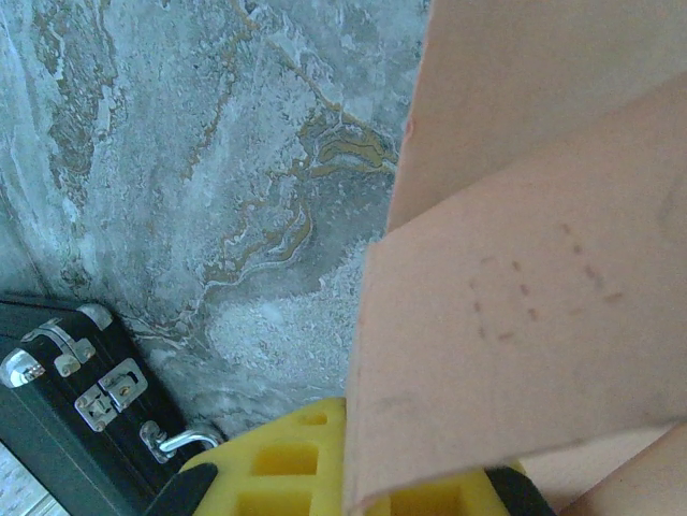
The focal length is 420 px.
Are the camera and the paper box at pixel 515,321 separated by more than 200 mm?
[A] No [B] Yes
A
How far into the scene is the point at 481,368, counting from the camera?
[A] 41 mm [B] 89 mm [C] 60 mm
C
What is the distance between the camera and the point at 209,260?
[A] 86 mm [B] 129 mm [C] 194 mm
C
What is the true 3D distance from the paper box at pixel 515,321 to the point at 148,404?
[A] 505 mm [B] 286 mm
B
depth of the point at 534,206
[A] 41 mm [B] 139 mm [C] 76 mm [D] 256 mm
C
How much distance separates the camera from the point at 148,404?
[A] 282 mm [B] 464 mm [C] 172 mm
A
Between the point at 609,181 and the point at 366,149, how far is it?
[A] 71 mm [B] 125 mm [C] 221 mm [D] 390 mm
A
Looking at this photo, what's the depth of the point at 500,452?
[A] 52 mm [B] 106 mm [C] 74 mm [D] 151 mm
A
